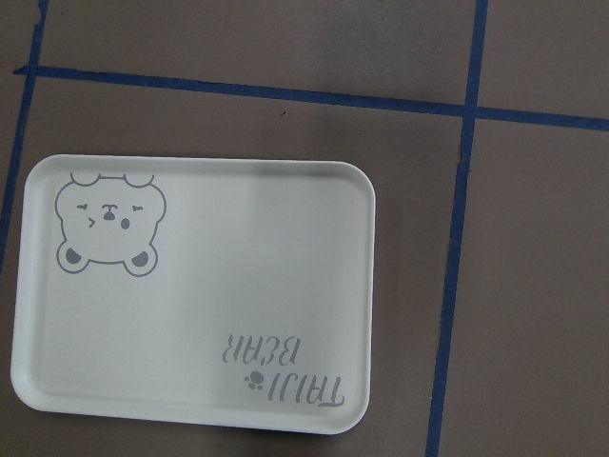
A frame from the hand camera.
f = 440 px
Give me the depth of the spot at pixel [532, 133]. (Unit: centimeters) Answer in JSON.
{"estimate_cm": 37.3}
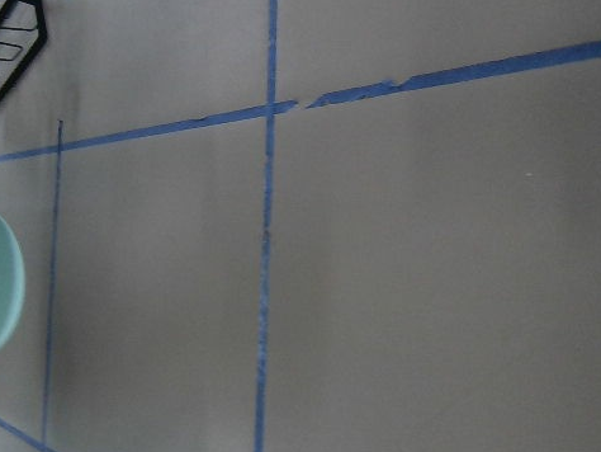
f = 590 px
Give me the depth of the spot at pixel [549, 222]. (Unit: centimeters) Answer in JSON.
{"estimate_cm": 35.6}
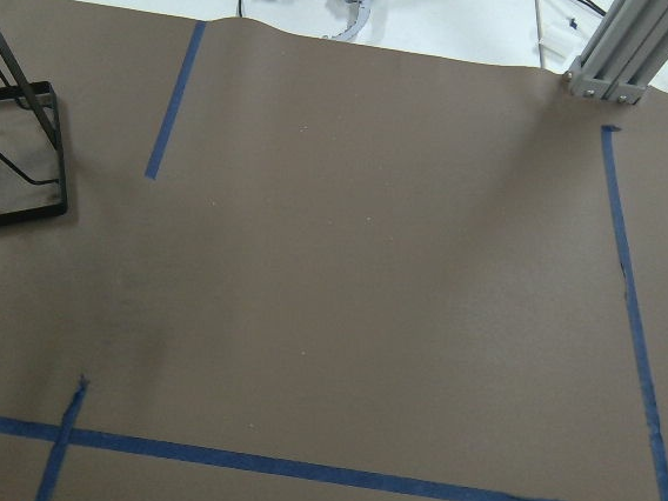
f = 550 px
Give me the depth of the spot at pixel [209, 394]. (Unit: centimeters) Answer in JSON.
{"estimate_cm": 37.1}
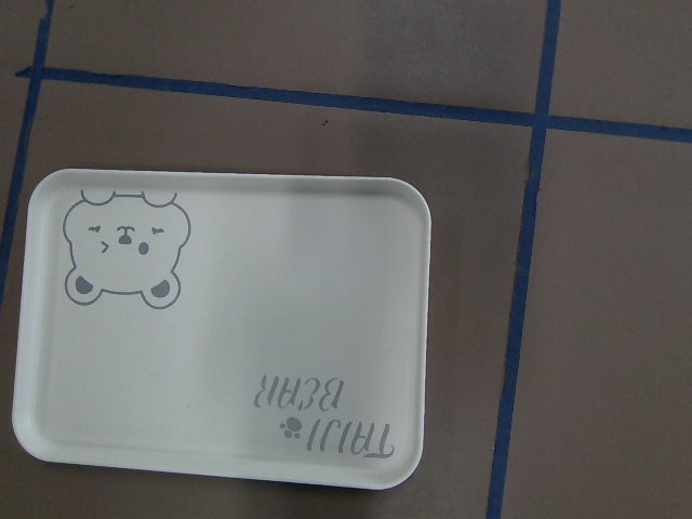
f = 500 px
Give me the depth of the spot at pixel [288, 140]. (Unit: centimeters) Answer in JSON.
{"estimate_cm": 38.7}
